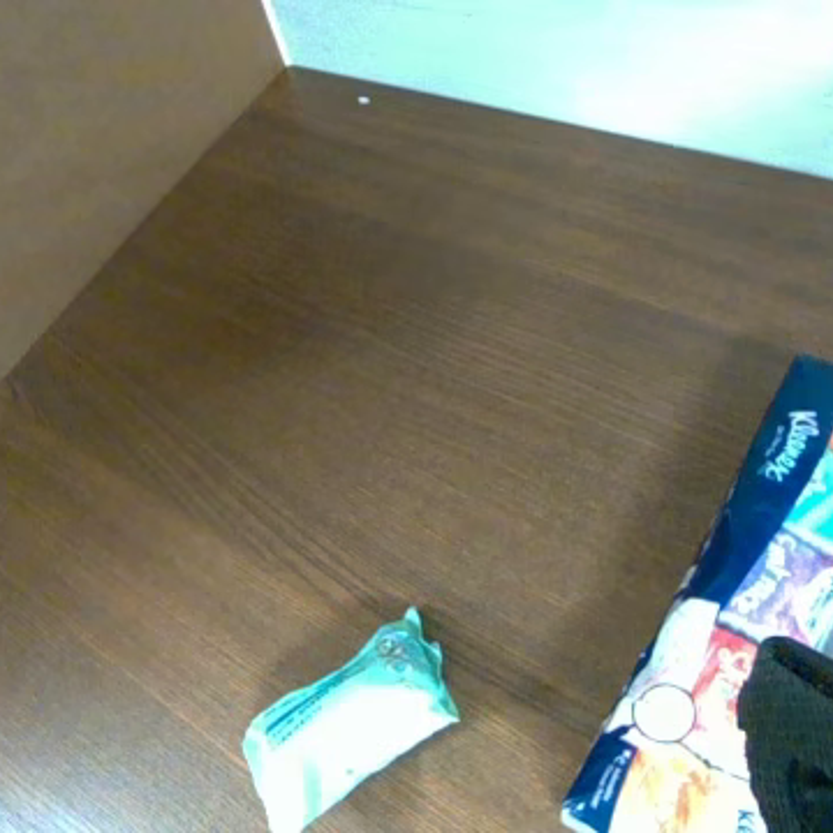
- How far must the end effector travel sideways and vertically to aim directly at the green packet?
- left by 17mm / down by 228mm
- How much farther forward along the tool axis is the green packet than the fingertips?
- 196mm
